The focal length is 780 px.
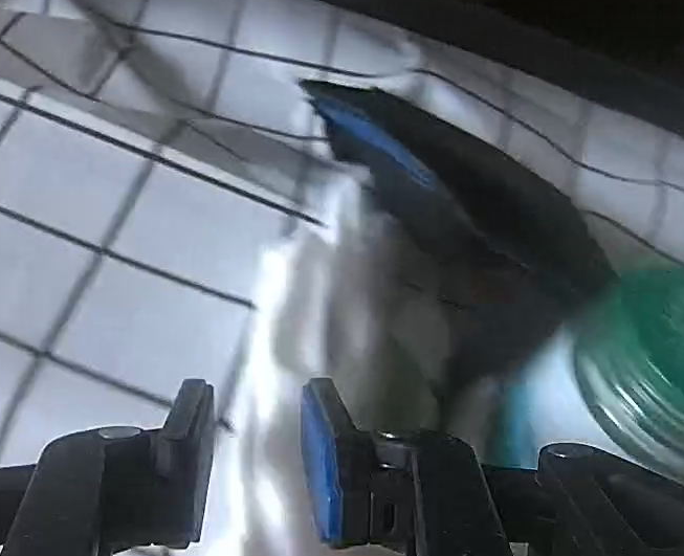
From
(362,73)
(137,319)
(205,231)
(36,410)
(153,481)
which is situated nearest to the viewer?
(153,481)

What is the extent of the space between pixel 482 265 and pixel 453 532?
0.18 meters

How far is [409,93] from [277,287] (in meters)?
0.17

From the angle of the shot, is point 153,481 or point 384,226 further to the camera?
point 384,226

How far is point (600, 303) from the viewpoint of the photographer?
21.3 centimetres

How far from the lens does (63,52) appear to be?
0.30 m

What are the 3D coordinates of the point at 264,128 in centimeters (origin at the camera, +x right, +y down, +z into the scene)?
(-3.4, -6.7, 34.7)

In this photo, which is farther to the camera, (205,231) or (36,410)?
(205,231)

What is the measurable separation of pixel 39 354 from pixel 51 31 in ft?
0.59

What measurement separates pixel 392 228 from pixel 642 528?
17.5cm

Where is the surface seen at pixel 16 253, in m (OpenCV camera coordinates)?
(-0.089, -0.006, 0.204)

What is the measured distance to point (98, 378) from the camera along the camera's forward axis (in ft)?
0.62

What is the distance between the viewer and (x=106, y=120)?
0.24 meters

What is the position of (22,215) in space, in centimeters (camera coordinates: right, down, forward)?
(-9.1, -1.7, 21.2)

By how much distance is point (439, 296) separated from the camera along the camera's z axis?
0.807 ft

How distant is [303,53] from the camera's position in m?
0.36

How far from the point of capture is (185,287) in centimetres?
21.5

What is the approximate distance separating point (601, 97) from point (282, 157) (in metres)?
0.13

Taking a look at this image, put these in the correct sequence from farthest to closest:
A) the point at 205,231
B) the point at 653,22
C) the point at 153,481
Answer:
the point at 653,22 > the point at 205,231 > the point at 153,481

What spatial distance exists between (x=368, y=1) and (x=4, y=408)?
7.74 inches

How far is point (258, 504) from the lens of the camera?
184 millimetres

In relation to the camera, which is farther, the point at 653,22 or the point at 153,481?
the point at 653,22

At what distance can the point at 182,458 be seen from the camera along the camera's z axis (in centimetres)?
10.3
